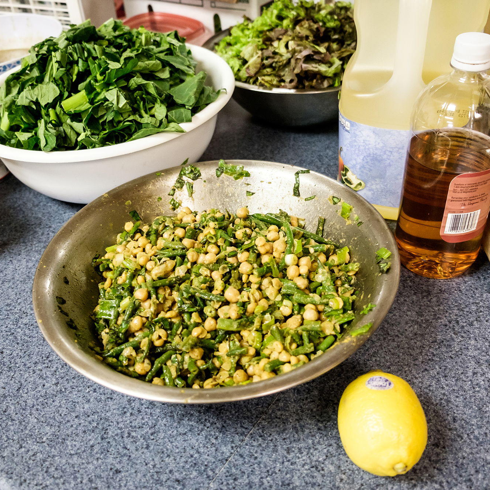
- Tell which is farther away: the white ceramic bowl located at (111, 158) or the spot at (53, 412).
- Between the white ceramic bowl located at (111, 158) and the spot at (53, 412), the object deeper in the scene is the white ceramic bowl located at (111, 158).
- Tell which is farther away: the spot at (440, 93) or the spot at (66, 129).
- Between the spot at (440, 93) and the spot at (66, 129), the object deeper in the scene is the spot at (66, 129).
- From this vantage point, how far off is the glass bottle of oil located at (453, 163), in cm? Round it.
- Measured from the camera, the glass bottle of oil located at (453, 163) is 61 centimeters away.
